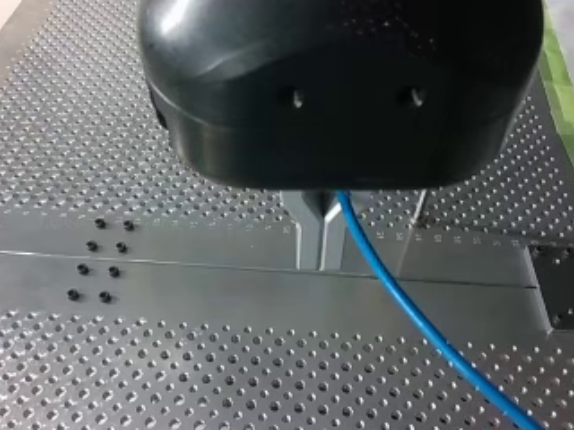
The z-distance from the camera to the spot at (x=456, y=389) is 464 mm.
The direct distance between the spot at (x=356, y=280) and the spot at (x=201, y=240) works out to 164 mm.
The 3D distance between the spot at (x=295, y=266) and the spot at (x=431, y=393) comes to 174 mm.
Between the spot at (x=431, y=393) and the spot at (x=201, y=240), the one that comes first in depth is the spot at (x=431, y=393).
The photo places the spot at (x=295, y=266) at a depth of 547 mm.
Along the optical axis, the spot at (x=104, y=54) is offset behind the spot at (x=214, y=239) by 220 mm.
Along the camera's viewing axis, the spot at (x=356, y=280) is 537 mm out.
